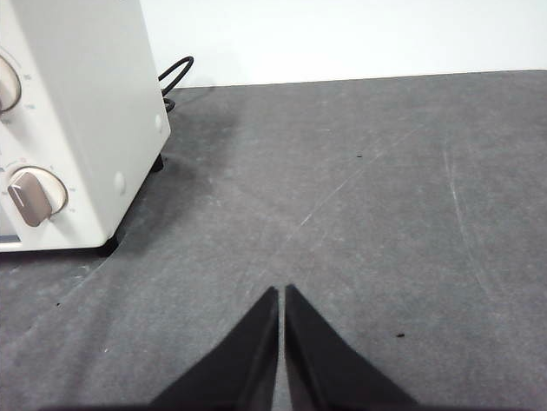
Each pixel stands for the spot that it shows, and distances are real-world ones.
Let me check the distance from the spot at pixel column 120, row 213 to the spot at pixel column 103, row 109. 8.0 centimetres.
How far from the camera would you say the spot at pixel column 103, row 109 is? 29.3 centimetres.
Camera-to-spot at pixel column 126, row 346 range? 25.2 centimetres.
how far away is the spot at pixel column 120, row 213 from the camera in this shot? 31.3 centimetres.
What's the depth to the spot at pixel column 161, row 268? 31.1 centimetres.
